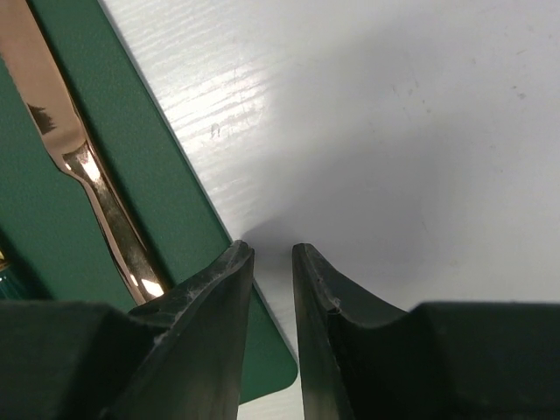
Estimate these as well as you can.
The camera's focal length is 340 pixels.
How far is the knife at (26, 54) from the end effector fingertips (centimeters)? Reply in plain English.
The knife at (26, 54) lies roughly 12.3 centimeters from the fingertips.
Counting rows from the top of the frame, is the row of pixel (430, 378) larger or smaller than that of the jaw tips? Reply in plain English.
The row number is larger for pixel (430, 378).
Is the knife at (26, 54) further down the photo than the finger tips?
No.
